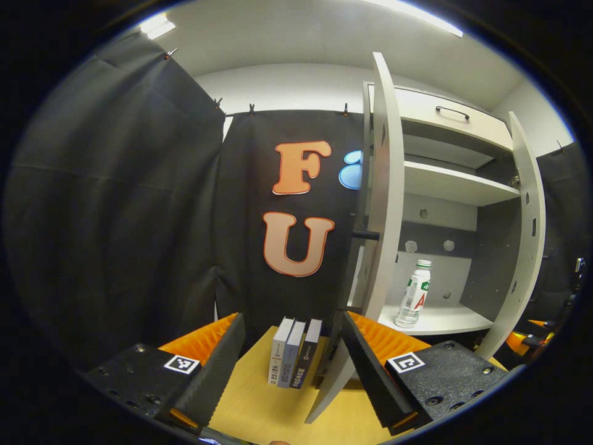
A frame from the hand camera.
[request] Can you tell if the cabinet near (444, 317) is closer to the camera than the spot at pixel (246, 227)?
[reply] yes
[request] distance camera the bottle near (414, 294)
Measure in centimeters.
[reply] 38.2cm
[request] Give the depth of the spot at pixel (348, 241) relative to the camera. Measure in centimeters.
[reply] 76.2cm
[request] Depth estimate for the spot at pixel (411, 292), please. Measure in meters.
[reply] 0.391m
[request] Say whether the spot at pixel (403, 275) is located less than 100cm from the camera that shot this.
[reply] yes
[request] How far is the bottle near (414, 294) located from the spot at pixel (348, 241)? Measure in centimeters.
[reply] 40.3cm
